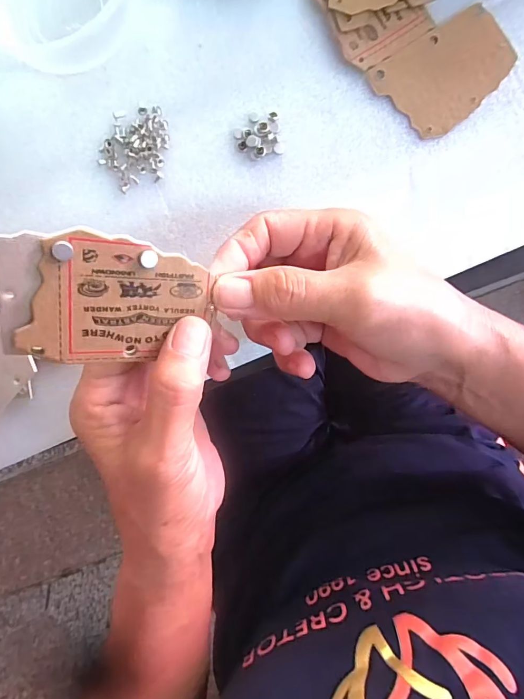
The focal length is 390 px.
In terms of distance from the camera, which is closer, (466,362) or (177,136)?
(466,362)

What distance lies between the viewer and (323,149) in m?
0.24

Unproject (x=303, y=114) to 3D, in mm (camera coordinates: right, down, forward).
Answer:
(25, -145, 239)

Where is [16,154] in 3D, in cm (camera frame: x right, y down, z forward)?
(-16.0, -12.7, 24.9)

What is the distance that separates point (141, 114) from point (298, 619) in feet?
1.06

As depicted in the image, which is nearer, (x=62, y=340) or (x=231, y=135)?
(x=62, y=340)

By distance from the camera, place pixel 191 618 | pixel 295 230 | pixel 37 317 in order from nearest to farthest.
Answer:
pixel 37 317 < pixel 295 230 < pixel 191 618

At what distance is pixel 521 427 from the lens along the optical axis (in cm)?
23.1

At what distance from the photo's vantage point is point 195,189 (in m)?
0.24

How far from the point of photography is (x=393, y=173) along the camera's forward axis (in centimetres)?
24.1

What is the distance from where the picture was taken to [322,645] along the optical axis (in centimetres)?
21.2

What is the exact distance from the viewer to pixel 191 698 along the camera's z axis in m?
0.26

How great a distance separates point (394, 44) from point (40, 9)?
224mm

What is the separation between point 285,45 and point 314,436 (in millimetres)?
341

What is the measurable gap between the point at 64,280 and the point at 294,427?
0.31 m

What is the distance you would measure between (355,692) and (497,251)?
24.7cm

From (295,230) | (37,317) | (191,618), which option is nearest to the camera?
(37,317)

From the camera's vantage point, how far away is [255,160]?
242mm

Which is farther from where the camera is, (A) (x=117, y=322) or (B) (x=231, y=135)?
(B) (x=231, y=135)

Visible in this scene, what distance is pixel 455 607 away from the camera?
20.5cm

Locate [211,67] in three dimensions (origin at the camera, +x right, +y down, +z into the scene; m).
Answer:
(-0.032, -0.177, 0.241)

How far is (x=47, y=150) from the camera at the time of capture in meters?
0.25

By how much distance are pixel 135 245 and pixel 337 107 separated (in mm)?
169
